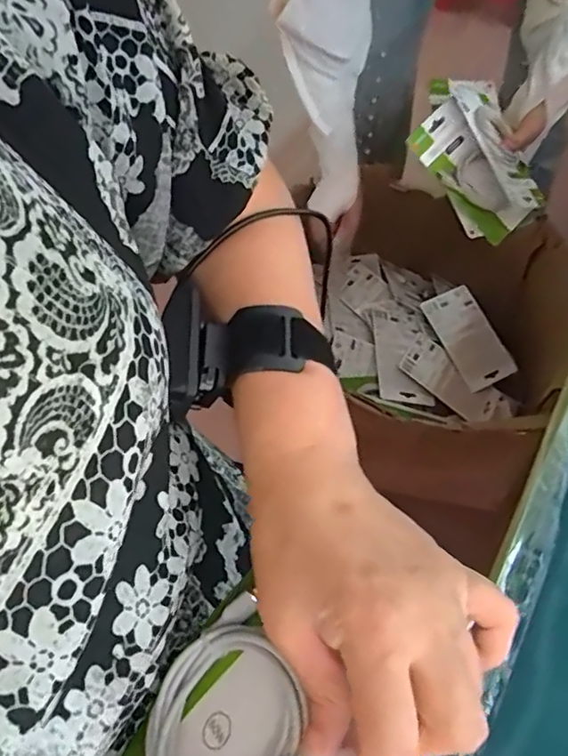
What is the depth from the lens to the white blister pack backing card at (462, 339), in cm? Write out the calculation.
Edges: (441, 293), (495, 382)
Actual size across the view ~ 18.6 cm
Size in the image = sqrt((495 - 441)**2 + (382 - 293)**2) = 104 px
Focal length ~ 570 px
Depth = focal length * actual size / size in the image = 570 * 18.6 / 104 = 101.9 cm
